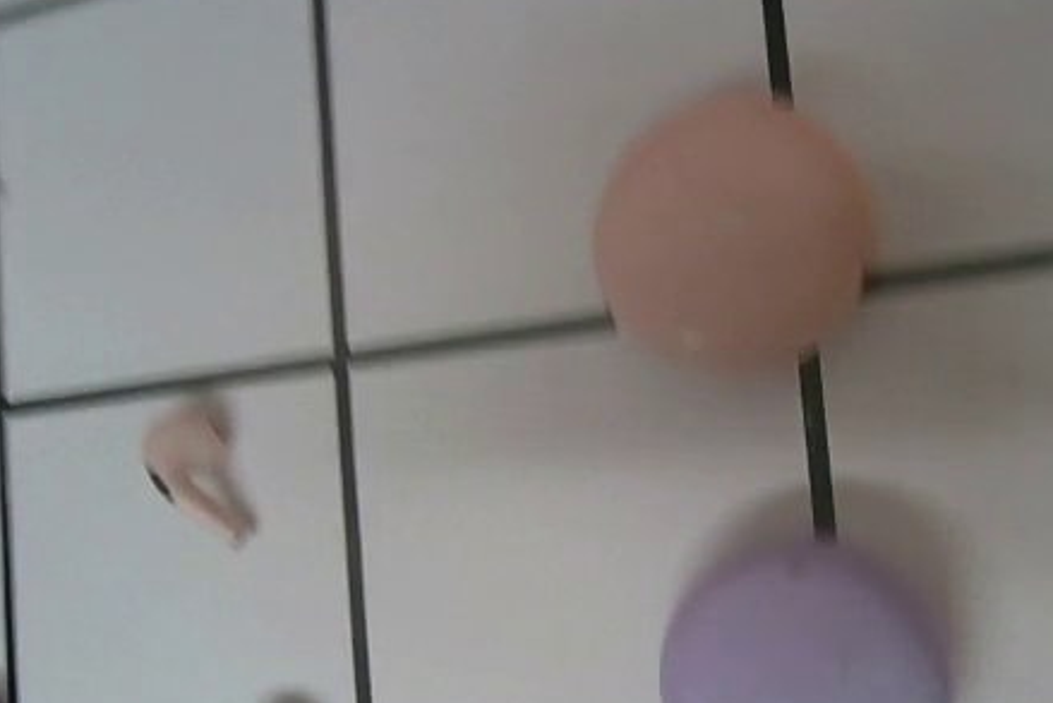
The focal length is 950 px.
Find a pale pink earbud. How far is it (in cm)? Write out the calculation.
Location: (185, 440)
Edge pixels: (168, 416), (231, 543)
Span in the image = √((231 - 168)² + (543 - 416)²) = 142 px
True span ≈ 3.3 cm
Distance = focal length × true span / span in the image = 950 × 3.3 / 142 = 22.1 cm
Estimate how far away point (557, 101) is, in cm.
19.2
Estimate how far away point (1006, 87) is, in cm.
16.6
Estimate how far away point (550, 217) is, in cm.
19.1
